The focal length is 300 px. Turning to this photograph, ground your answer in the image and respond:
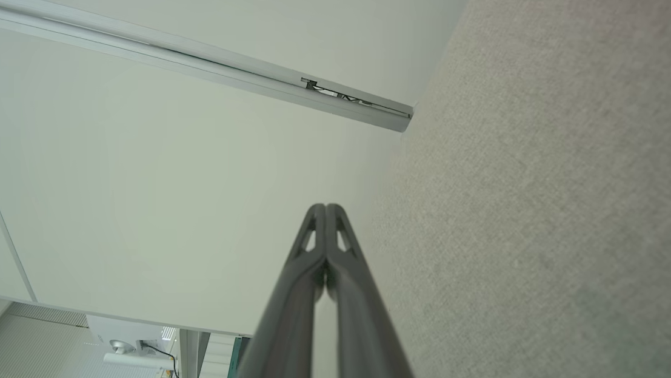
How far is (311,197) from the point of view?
0.798 metres

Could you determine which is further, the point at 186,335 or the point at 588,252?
the point at 186,335

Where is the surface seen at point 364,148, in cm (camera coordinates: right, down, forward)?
(6.9, -10.0, 73.1)

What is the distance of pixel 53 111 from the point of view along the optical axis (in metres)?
0.628

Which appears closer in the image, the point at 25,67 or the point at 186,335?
the point at 25,67

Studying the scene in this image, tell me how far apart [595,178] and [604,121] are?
0.094ft

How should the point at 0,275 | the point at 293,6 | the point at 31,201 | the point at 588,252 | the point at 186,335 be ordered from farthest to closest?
the point at 186,335, the point at 0,275, the point at 31,201, the point at 293,6, the point at 588,252

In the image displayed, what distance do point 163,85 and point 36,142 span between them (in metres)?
0.359

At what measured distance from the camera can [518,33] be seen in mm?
219

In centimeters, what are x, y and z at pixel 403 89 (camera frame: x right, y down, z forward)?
(14.8, -21.9, 66.1)

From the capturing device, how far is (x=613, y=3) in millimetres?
152

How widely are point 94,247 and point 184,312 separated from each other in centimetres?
37.0

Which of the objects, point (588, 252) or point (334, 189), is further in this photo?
point (334, 189)

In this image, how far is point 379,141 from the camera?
0.721 meters

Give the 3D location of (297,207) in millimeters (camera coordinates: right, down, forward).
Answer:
(-105, 49, 815)

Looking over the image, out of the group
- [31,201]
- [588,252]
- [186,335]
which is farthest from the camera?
[186,335]

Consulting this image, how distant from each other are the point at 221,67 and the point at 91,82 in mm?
280

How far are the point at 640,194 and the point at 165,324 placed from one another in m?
1.303

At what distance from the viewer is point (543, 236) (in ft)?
0.525

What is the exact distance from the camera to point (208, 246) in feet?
2.861

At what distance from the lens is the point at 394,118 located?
698 mm

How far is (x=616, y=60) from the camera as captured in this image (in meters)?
0.145

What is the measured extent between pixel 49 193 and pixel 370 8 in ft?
2.955
